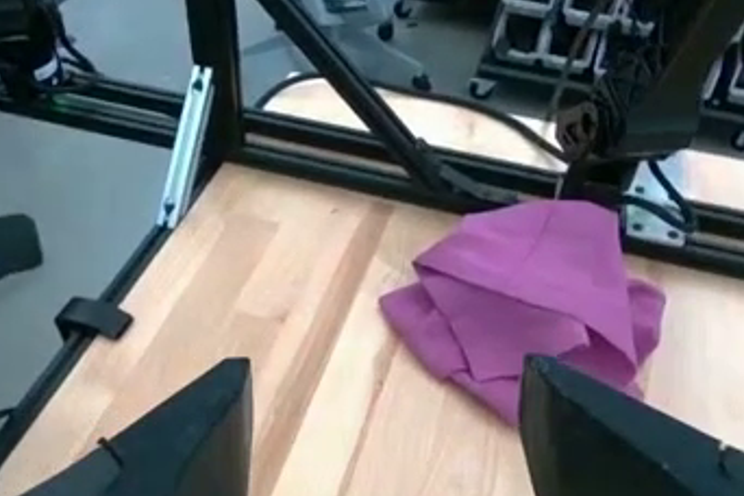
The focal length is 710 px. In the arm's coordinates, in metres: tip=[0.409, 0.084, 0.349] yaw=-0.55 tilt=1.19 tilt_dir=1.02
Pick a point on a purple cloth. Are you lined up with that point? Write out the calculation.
Purple cloth: pixel (542, 307)
Where the gripper would land if lowered vertically: below the picture
Error right in the picture ≈ 0.149 m
Error up in the picture ≈ 0.281 m
Picture right, in the arm's axes = (cos(yaw), sin(yaw)) = (cos(-0.55), sin(-0.55)) = (0.853, -0.523)
Picture up, in the arm's axes = (-sin(yaw), cos(yaw)) = (0.523, 0.853)
Move = error right * picture right + error up * picture up = 0.149 * (0.853, -0.523) + 0.281 * (0.523, 0.853) = (0.274, 0.162) m
New position = tip + move = (0.409, 0.084) + (0.274, 0.162) = (0.683, 0.246) m
Distance to move = sqrt(0.274^2 + 0.162^2) = 0.318 m
Lined up (within 0.02 m)? 0.318 >= 0.02, so no
